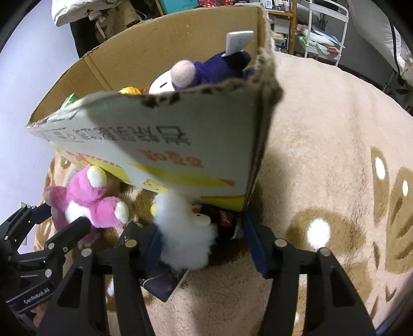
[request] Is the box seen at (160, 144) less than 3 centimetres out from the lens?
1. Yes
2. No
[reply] 2
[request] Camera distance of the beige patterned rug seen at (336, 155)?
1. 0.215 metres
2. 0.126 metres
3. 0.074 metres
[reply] 2
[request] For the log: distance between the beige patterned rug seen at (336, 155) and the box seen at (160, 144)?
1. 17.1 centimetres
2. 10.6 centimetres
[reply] 1
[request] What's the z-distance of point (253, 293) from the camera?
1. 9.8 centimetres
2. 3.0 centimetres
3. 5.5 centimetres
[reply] 1
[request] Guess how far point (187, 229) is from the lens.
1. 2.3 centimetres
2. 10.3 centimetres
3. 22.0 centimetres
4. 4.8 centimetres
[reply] 2
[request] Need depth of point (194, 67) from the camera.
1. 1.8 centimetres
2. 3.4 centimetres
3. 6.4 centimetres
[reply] 3
